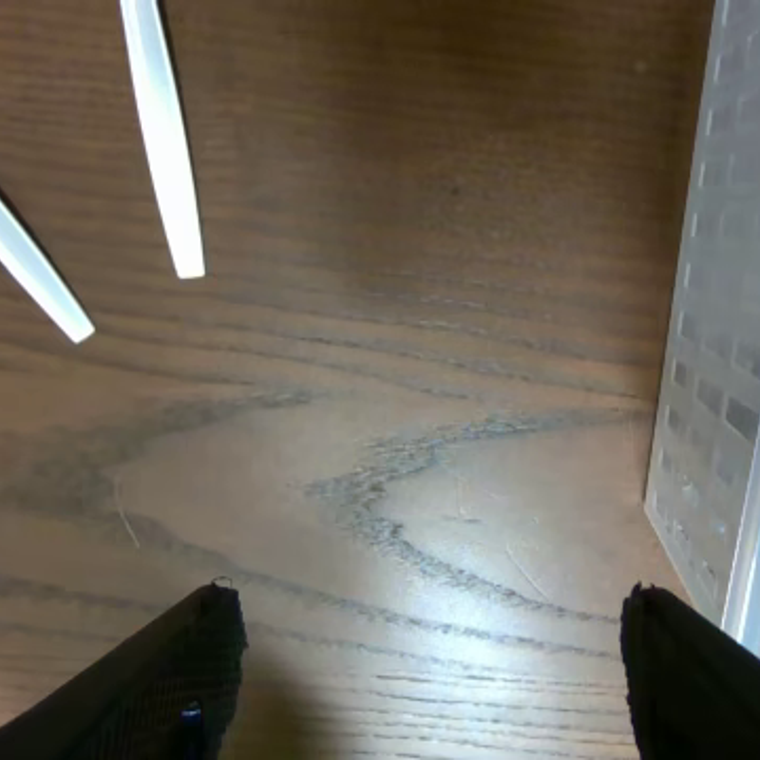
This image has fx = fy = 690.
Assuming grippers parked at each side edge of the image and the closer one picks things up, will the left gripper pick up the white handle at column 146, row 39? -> yes
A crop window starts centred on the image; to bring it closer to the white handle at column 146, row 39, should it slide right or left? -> left
